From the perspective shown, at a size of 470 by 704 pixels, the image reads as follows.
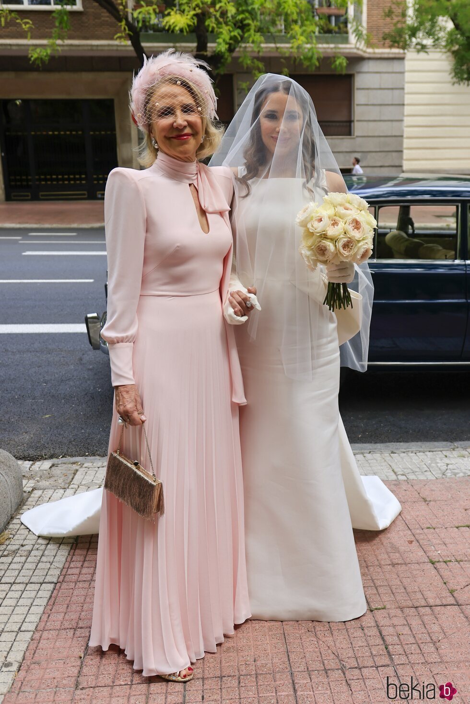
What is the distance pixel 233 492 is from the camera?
9.62 ft

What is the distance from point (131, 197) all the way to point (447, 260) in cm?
375

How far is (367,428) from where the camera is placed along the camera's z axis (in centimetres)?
559

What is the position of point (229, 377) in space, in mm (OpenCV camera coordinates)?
(-25, 106, 2883)

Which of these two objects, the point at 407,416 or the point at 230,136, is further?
the point at 407,416

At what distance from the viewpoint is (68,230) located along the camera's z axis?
18.3 metres

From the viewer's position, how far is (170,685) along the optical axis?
267 centimetres

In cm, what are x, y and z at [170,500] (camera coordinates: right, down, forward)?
(-25, 58, 268)

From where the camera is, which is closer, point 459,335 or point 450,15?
point 459,335

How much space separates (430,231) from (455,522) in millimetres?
2714

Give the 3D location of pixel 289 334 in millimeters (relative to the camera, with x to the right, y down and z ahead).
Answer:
(237, -76, 2953)

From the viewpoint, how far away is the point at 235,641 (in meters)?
2.91

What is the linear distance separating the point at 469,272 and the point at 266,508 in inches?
131

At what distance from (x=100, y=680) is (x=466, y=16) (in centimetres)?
1878

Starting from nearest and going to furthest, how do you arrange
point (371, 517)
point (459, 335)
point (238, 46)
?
point (371, 517) < point (459, 335) < point (238, 46)

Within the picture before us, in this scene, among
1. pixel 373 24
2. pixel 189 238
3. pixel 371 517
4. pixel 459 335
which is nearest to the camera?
pixel 189 238

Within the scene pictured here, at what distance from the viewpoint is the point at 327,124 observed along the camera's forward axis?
23.9 metres

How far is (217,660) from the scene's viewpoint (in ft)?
9.20

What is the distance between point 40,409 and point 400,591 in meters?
3.78

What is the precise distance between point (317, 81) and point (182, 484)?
2341 cm

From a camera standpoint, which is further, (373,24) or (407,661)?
(373,24)

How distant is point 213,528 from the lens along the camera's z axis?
9.21 feet

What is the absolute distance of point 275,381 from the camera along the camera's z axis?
3.01 meters
